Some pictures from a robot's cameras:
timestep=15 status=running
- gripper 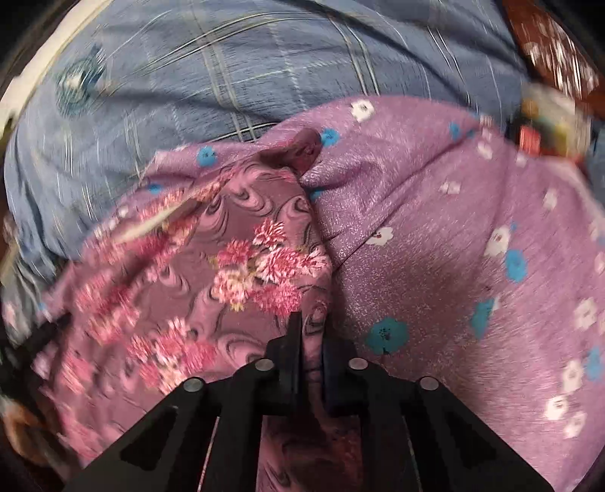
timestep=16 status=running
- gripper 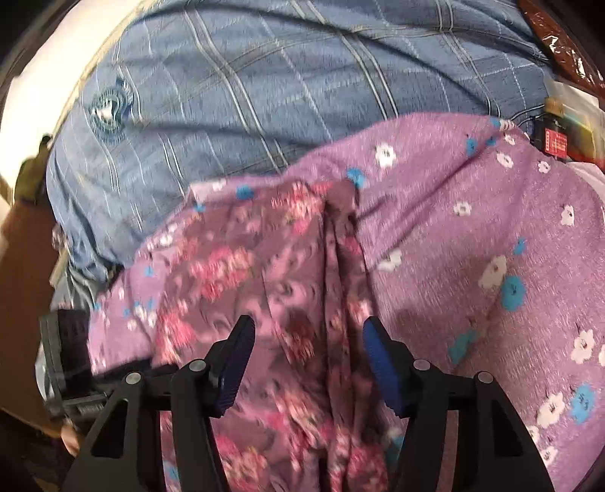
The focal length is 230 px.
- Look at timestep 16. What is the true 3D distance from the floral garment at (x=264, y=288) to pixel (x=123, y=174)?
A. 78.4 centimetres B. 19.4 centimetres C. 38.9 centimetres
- C
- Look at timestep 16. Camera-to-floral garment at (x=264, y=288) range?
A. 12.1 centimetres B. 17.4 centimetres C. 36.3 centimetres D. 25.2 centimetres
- B
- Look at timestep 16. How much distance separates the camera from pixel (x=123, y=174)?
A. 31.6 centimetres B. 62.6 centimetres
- A
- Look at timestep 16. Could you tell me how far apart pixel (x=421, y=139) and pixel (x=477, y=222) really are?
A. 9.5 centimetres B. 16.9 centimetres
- A
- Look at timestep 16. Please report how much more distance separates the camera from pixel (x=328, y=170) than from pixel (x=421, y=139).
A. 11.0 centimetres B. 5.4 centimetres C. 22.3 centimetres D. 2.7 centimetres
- B
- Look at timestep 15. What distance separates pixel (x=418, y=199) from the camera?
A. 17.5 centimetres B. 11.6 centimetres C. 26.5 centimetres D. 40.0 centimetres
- A
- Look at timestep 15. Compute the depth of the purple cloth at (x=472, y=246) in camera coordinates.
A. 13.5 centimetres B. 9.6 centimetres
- A
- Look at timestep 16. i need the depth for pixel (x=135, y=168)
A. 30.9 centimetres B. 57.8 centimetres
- A
